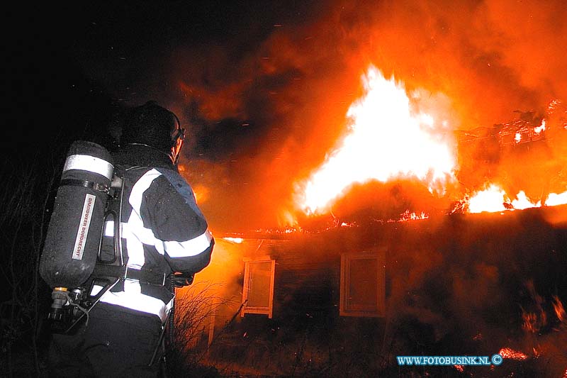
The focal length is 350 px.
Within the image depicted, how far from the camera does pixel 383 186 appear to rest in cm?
1036

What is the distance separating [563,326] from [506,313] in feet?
2.52

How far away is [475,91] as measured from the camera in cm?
1324

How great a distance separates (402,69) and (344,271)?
7628mm

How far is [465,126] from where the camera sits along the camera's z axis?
12984mm

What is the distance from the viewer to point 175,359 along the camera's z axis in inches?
257

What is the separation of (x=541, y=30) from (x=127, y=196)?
14461mm

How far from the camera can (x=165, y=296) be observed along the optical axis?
6.38 feet

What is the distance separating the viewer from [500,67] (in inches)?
503

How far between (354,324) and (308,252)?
2.27 meters

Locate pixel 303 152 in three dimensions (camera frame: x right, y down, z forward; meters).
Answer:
(1.04, -1.85, 17.94)

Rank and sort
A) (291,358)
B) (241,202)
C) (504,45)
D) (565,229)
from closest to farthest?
(565,229) < (291,358) < (504,45) < (241,202)

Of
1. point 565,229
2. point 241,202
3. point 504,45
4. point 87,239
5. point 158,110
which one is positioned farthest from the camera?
point 241,202

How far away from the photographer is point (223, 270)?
12.0 m

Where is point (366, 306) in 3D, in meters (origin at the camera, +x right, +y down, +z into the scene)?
(1.89, 2.67, 7.93)

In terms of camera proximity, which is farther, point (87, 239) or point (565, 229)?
point (565, 229)

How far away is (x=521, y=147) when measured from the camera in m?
9.27

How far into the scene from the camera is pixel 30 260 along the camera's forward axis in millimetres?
7113

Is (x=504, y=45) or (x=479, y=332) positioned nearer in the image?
(x=479, y=332)

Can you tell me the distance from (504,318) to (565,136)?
518cm

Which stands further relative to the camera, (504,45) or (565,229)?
(504,45)

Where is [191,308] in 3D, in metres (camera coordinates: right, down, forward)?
(-1.90, 2.49, 7.26)

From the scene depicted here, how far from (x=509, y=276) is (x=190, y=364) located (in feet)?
20.6
